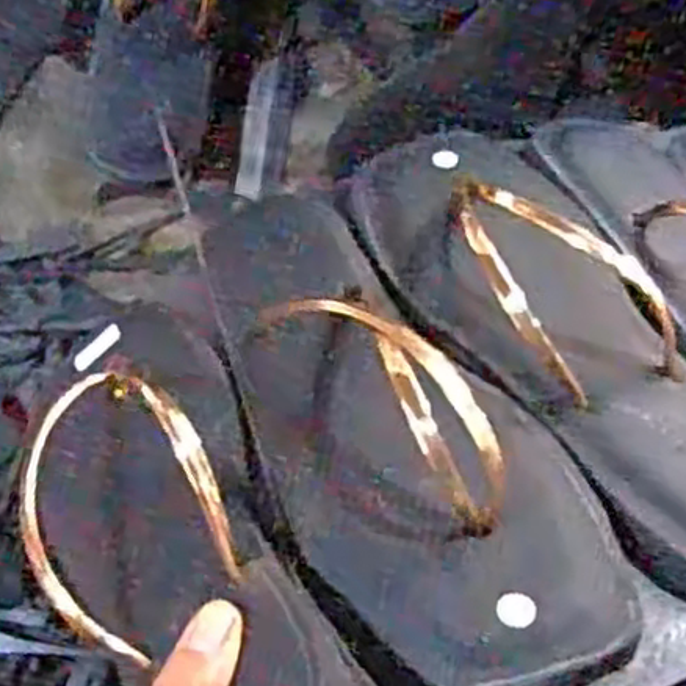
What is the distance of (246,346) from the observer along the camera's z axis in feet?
1.467

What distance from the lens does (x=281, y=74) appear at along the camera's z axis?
0.626 m

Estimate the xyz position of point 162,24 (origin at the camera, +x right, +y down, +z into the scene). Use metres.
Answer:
(-0.103, -0.182, 0.608)

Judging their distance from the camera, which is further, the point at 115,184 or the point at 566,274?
the point at 115,184

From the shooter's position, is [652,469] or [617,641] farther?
[652,469]

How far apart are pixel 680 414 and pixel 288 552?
15.4 centimetres

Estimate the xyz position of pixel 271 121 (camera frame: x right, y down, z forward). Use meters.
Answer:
(-0.042, -0.131, 0.633)

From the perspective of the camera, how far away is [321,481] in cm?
39.3

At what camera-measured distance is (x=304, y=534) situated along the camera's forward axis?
37.6 cm

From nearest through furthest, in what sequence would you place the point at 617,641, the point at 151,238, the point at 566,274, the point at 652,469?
the point at 617,641, the point at 652,469, the point at 566,274, the point at 151,238

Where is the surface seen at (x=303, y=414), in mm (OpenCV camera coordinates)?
(-16, 28, 418)

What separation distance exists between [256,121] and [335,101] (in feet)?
0.160

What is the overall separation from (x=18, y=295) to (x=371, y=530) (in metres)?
0.316

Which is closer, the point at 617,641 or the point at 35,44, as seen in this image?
the point at 617,641

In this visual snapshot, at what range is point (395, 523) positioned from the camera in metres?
0.378

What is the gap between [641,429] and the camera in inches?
15.67

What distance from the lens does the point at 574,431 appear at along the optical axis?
1.302 ft

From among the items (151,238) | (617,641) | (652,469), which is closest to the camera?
(617,641)

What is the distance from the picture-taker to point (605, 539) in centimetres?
37.0

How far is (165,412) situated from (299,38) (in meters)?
0.325

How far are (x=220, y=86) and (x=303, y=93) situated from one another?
4.9 centimetres

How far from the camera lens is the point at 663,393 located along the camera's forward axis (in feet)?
1.342

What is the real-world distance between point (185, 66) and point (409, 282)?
23.8cm
